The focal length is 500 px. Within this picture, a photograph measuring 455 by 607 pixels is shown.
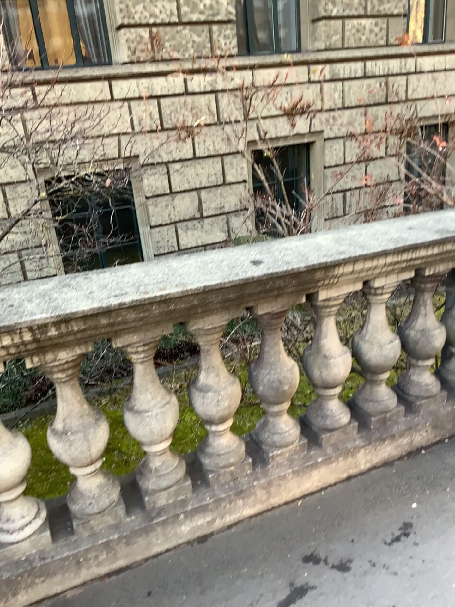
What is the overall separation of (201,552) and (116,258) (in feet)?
6.59

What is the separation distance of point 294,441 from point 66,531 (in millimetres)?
936

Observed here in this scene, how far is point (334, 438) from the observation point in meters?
2.13

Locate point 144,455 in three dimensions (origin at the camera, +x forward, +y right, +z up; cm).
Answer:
(187, -31, -59)

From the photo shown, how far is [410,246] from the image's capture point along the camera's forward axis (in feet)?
6.14

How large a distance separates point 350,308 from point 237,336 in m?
1.16

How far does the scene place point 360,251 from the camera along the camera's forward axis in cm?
178

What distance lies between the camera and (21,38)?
1.64m

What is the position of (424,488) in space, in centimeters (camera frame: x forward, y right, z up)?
(211, 83, -81)

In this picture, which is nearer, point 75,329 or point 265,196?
point 75,329

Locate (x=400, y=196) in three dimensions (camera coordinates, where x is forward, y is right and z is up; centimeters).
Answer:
(255, 89, 51)

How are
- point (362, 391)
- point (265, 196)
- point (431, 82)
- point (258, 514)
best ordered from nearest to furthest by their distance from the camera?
point (258, 514), point (362, 391), point (265, 196), point (431, 82)

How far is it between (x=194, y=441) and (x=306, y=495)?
527 mm

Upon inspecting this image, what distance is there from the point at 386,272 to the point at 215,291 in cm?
75

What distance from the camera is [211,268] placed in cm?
162

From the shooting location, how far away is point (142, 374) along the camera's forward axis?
1.77 meters

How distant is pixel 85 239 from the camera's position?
318 centimetres

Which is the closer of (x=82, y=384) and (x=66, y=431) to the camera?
(x=66, y=431)

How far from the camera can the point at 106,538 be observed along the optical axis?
1771mm

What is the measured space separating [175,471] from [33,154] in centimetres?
139

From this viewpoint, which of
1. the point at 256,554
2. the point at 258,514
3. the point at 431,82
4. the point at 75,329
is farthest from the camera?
the point at 431,82

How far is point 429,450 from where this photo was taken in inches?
92.7

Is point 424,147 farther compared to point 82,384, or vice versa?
point 424,147
